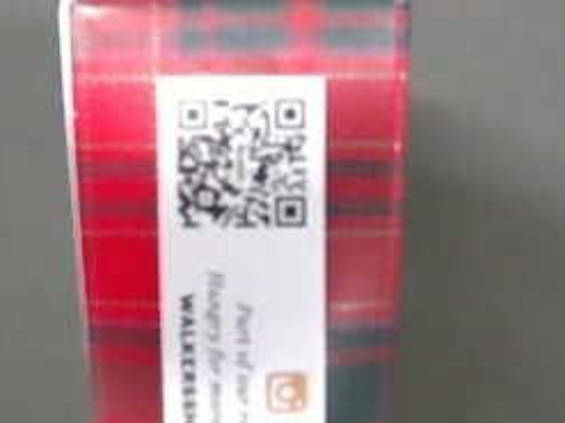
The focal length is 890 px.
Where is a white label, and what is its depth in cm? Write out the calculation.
Pixel: (243, 138)
Edge pixels: (163, 383), (323, 380)
Apparent size = √((323 - 163)² + (383 - 380)²) = 160 px
True size ≈ 2.0 cm
Distance from the camera = focal length × true size / apparent size = 890 × 2.0 / 160 = 11.1 cm
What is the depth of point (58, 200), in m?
0.310
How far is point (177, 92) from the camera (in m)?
0.106
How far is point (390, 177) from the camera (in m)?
0.107
